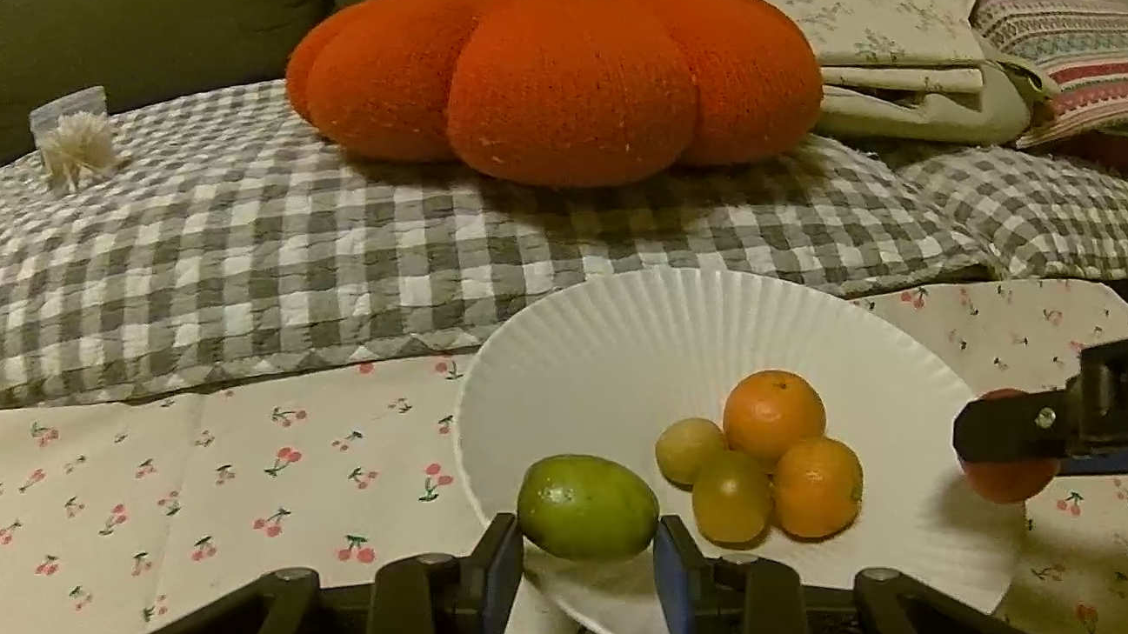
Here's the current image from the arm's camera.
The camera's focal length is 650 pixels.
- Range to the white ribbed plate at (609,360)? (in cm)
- I'd say 26.5 centimeters.
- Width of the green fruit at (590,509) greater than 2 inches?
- No
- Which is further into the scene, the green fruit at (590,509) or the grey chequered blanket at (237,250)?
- The grey chequered blanket is deeper.
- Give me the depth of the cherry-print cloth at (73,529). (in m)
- Somewhere near 0.211 meters.
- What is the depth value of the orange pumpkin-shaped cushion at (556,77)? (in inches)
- Close to 11.0 inches.
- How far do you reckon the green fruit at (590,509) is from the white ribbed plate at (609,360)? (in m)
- Straight line: 0.130 meters.
